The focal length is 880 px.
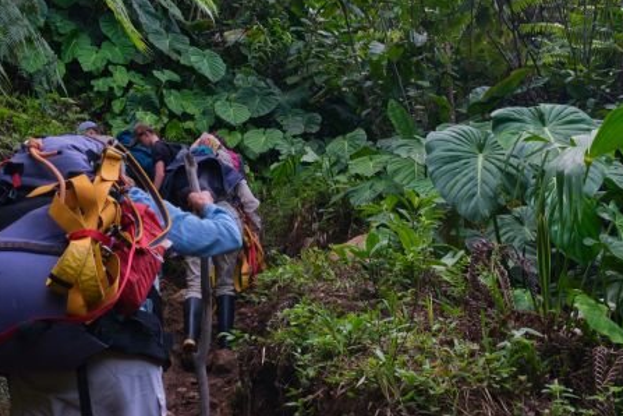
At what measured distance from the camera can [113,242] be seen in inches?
109

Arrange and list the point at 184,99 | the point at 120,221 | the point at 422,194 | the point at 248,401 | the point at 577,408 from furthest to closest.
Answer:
the point at 184,99 > the point at 422,194 > the point at 248,401 > the point at 577,408 > the point at 120,221

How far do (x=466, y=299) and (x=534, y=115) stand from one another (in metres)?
1.05

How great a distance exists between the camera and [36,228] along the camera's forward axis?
277cm

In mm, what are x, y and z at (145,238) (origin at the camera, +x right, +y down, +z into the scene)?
(-537, 94, 2903)

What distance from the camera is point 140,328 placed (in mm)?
2917

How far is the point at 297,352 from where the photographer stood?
436cm

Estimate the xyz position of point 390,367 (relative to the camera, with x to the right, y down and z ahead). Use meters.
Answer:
(0.33, 0.65, 3.66)

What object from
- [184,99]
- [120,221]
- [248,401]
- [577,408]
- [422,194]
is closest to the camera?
[120,221]

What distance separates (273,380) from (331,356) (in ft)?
2.05

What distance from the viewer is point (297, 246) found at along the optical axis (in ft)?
23.7

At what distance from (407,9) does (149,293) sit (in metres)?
4.98

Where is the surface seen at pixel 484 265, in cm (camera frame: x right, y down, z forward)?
(89, 29, 450)

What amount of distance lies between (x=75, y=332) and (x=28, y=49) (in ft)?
14.1

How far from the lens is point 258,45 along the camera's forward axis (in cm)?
974

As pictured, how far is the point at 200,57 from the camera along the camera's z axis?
30.8ft

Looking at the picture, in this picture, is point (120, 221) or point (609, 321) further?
point (609, 321)

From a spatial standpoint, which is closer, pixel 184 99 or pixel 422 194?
pixel 422 194

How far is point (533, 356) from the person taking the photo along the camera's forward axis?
12.1ft

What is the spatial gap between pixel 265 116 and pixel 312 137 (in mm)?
612

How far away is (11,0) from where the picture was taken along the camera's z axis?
6.09m

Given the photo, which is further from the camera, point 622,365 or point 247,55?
point 247,55

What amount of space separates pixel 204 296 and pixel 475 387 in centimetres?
121
